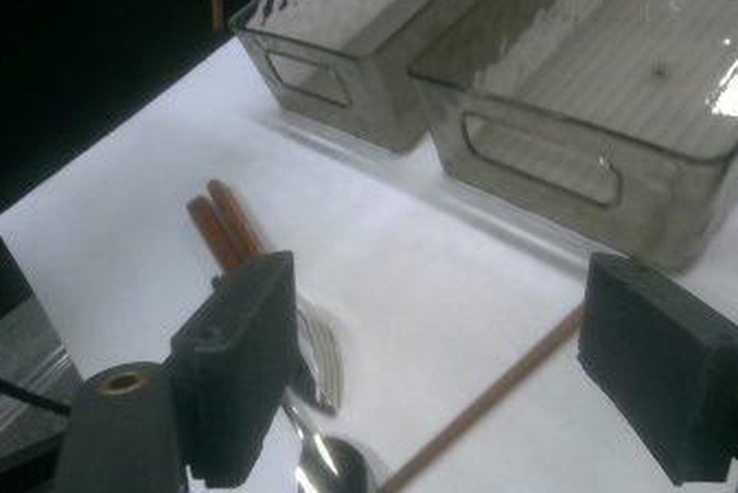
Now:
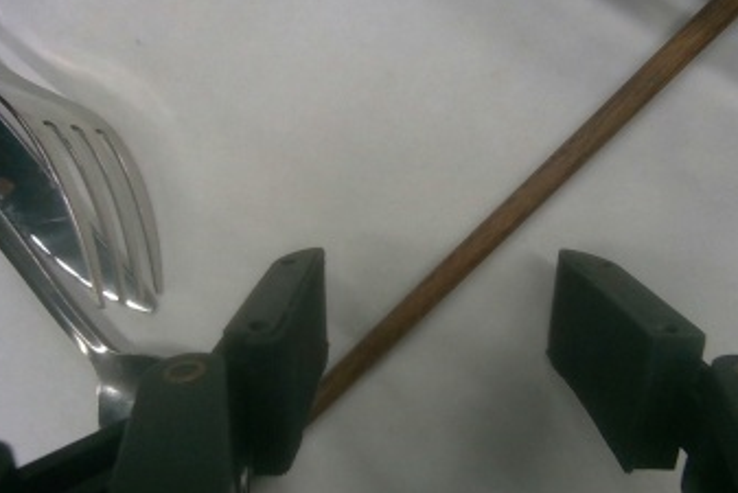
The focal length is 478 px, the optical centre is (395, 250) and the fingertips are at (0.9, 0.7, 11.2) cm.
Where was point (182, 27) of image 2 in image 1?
[369, 286]
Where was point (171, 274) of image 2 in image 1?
[347, 399]
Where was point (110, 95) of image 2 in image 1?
[331, 315]
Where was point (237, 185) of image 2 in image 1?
[385, 356]
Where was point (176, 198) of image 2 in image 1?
[355, 362]
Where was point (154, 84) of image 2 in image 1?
[353, 310]
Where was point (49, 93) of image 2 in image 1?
[304, 314]
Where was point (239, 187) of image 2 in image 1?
[386, 357]
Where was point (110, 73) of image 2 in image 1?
[333, 305]
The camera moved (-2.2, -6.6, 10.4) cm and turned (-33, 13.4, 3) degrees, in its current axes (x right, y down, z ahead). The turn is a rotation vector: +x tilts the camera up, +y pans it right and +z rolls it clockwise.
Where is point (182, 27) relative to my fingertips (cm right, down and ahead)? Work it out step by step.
Same point in image 1: (369, 286)
Lens distortion: small
Corrected for the turn = (369, 286) rotated by (33, -13.4, -3) degrees = (232, -13)
Shift in x = 232 − 182 = 50 px
Pixels from centre = 232 − 395 = -163 px
Depth = (focal length × move right − pixels from centre × move ahead) ÷ shift = (478 × (-2.2) − (-163) × 10.4) ÷ 50 = (-1051.6 − (-1695.2)) ÷ 50 = 643.6 ÷ 50 = 12.9 cm
Right of the camera = (x − centre x) × depth ÷ focal length = (182 − 395) × 12.9 ÷ 478 = -5.7 cm
Down from the camera = (y − centre y) × depth ÷ focal length = (27 − 250) × 12.9 ÷ 478 = -6.0 cm
Offset = (right, down, depth) − fingertips = (-5.7, -6.0, 12.9) − (0.9, 0.7, 11.2) = (-6.6, -6.7, 1.7) cm
If I closed now, would that point be between the fingertips? no
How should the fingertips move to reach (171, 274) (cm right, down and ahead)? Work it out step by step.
Same point in image 1: (347, 399)
Lens distortion: small
Corrected for the turn = (347, 399) rotated by (33, -13.4, -3) degrees = (228, 121)
Shift in y = 121 − 274 = -153 px
Pixels from centre = 121 − 250 = -129 px
Depth = (focal length × move down − pixels from centre × move ahead) ÷ shift = (478 × (-6.6) − (-129) × 10.4) ÷ (-153) = (-3154.8 − (-1341.6)) ÷ (-153) = -1813.2 ÷ (-153) = 11.9 cm
Right of the camera = (x − centre x) × depth ÷ focal length = (171 − 395) × 11.9 ÷ 478 = -5.6 cm
Down from the camera = (y − centre y) × depth ÷ focal length = (274 − 250) × 11.9 ÷ 478 = 0.6 cm
Offset = (right, down, depth) − fingertips = (-5.6, 0.6, 11.9) − (0.9, 0.7, 11.2) = (-6.5, -0.1, 0.7) cm
If I closed now, would that point be between the fingertips? no
